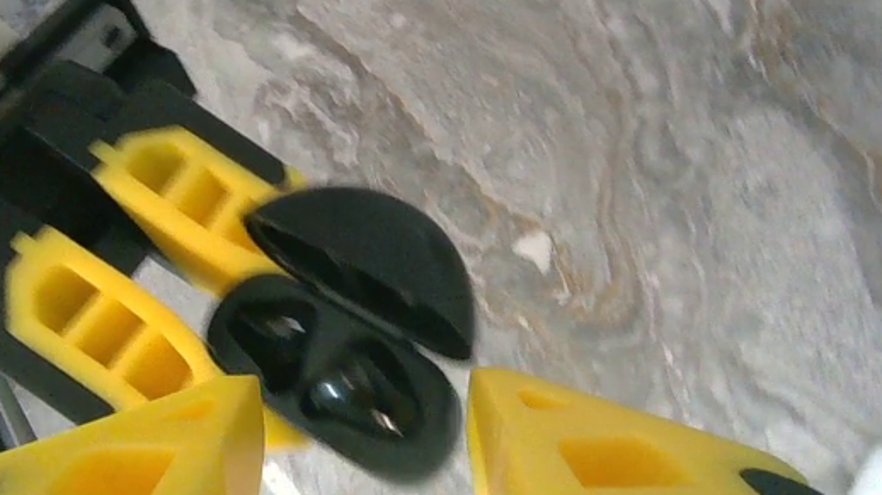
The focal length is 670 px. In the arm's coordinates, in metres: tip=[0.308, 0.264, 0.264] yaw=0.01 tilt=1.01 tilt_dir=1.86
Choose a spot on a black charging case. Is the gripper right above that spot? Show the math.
Black charging case: at (373, 286)
Spot straight below the gripper: (399, 415)
Gap right in the image ≈ 0.000 m
Gap up in the image ≈ 0.018 m
Image right, in the arm's axes = (cos(yaw), sin(yaw)) = (cos(0.01), sin(0.01)) = (1.000, 0.010)
Image up, in the arm's axes = (-sin(yaw), cos(yaw)) = (-0.010, 1.000)
Move = gap right × image right + gap up × image up = 0.000 × (1.000, 0.010) + 0.018 × (-0.010, 1.000) = (0.000, 0.018) m
Target = tip + move = (0.308, 0.264) + (0.000, 0.018) = (0.308, 0.282) m
Distance to move = √(0.000² + 0.018²) = 0.018 m
Lined up (within 0.02 m)? 0.018 < 0.02, so yes
